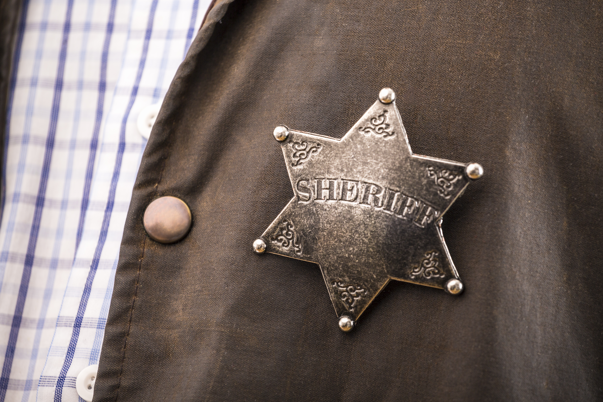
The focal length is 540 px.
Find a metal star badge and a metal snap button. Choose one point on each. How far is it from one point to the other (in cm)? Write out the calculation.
Metal star badge: pixel (367, 209), depth ≈ 15.7 cm
Metal snap button: pixel (167, 219), depth ≈ 17.5 cm
Difference across the image ≈ 6.3 cm
Depth difference = 17.5 - 15.7 = 1.8 cm
Distance = sqrt(difference across the image^2 + depth difference^2) = sqrt(6.3^2 + 1.8^2) = 6.6 cm
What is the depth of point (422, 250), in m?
0.155
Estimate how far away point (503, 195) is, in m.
0.158
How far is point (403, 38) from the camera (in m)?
0.174
